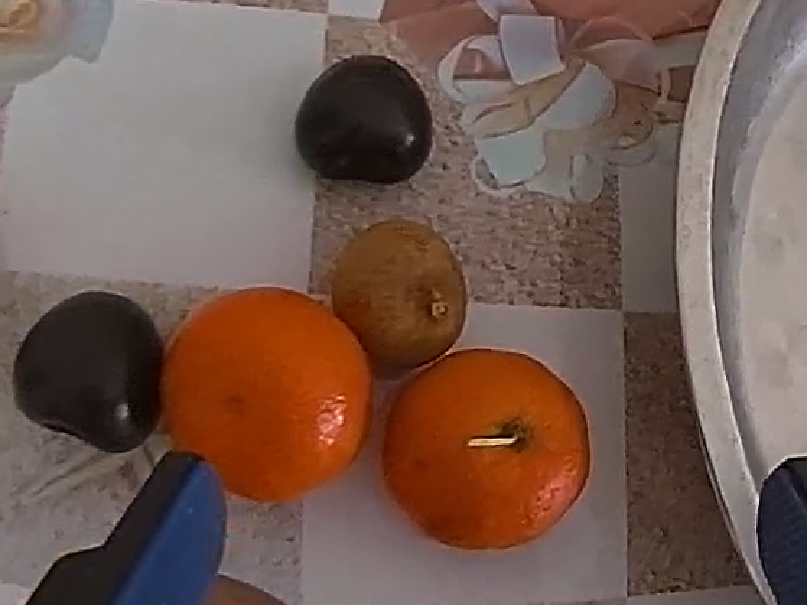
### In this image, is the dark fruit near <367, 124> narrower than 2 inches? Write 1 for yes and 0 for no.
1

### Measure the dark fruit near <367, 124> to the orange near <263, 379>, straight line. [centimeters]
Around 5.3 centimeters.

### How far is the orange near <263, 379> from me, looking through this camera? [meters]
Around 0.137 meters.

